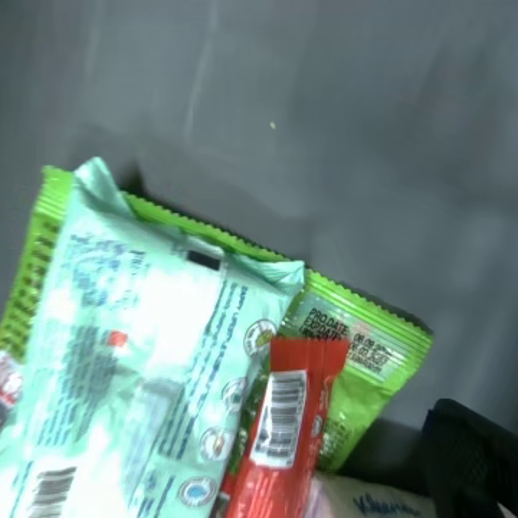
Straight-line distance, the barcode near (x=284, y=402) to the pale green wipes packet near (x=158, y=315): 2 inches.
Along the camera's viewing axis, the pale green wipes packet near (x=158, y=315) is 6 inches out.
